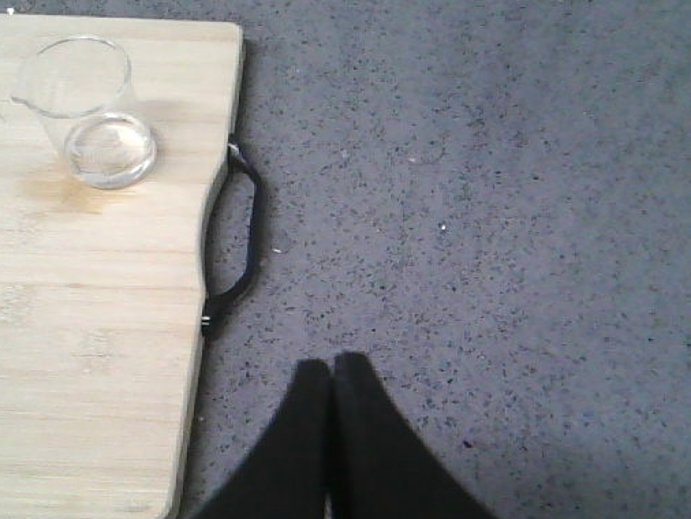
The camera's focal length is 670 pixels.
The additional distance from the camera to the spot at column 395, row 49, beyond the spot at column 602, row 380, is 3.8 inches.
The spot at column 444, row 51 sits 16.3 inches from the camera.
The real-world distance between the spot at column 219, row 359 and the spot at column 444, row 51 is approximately 9.3 inches.
